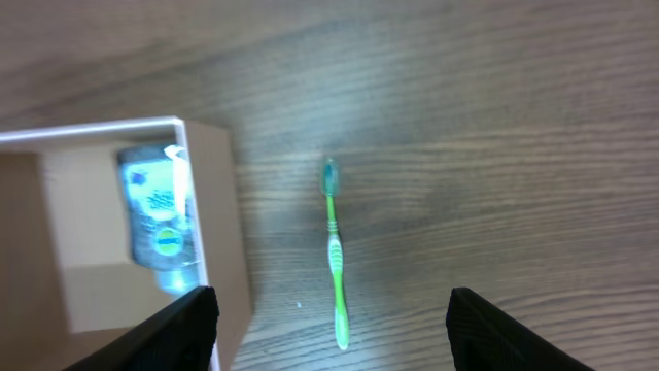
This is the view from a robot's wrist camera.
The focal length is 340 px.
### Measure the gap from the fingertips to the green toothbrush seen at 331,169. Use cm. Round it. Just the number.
23

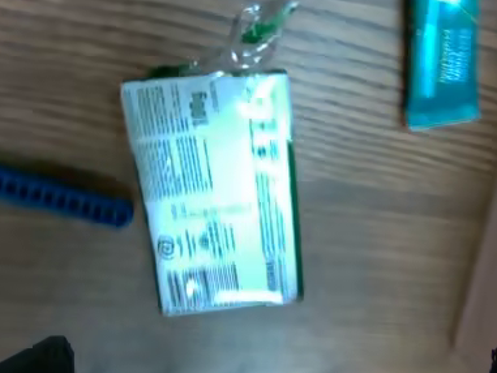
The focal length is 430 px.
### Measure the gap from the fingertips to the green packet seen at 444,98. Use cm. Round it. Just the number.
13

